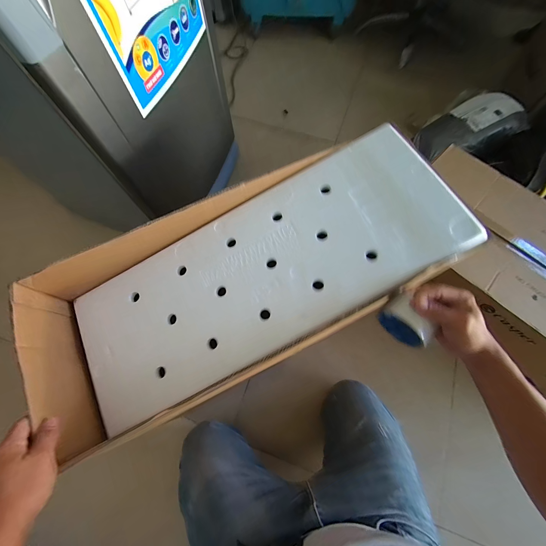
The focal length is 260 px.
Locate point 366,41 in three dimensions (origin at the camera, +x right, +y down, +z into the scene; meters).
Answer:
(0.494, -1.228, 1.383)

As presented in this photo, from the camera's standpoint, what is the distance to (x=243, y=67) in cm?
133.5

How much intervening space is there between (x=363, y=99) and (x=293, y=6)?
0.572m

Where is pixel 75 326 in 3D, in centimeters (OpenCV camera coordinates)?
(-38.9, 10.6, 51.4)

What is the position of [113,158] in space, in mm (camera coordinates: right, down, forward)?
(-341, -246, 559)

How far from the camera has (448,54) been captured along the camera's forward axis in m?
1.102

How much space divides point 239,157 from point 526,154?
0.949m

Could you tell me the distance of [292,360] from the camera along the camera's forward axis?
804 mm

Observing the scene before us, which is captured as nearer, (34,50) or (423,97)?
(34,50)

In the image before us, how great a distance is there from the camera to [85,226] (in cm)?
103.5

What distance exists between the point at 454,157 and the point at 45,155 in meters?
1.333

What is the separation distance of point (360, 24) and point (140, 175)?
4.946ft

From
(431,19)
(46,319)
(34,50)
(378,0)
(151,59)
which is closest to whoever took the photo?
(34,50)

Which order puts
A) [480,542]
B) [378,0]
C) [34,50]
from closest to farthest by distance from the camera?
[34,50] → [480,542] → [378,0]

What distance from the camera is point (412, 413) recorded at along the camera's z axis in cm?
80.4

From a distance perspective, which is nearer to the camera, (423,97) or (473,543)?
(473,543)

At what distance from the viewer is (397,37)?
4.116 feet

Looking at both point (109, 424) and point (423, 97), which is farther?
point (423, 97)

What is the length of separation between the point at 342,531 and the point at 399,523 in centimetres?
15.1

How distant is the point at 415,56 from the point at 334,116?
467 mm

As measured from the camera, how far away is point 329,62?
1.310 m

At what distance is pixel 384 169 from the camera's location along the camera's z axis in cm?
48.7

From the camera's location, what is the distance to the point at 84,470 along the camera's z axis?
1.758 feet
